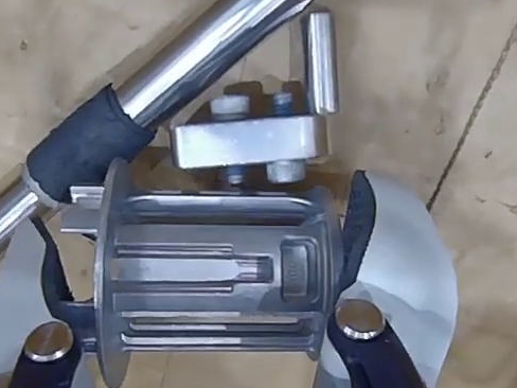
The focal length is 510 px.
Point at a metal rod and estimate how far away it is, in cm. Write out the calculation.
Position in the image: (316, 24)
Edge pixels: (315, 9), (324, 115)
Span in the image = sqrt((324 - 315)^2 + (115 - 9)^2) = 106 px
Actual span: about 2.6 cm
Distance = focal length * actual span / span in the image = 510 * 2.6 / 106 = 12.5 cm
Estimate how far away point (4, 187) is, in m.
0.167
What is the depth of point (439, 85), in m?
0.136
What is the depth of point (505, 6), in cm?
12.6
